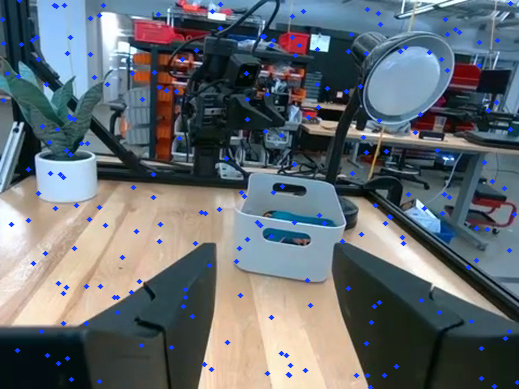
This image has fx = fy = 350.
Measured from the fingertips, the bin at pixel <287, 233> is thirty-three centimetres away.
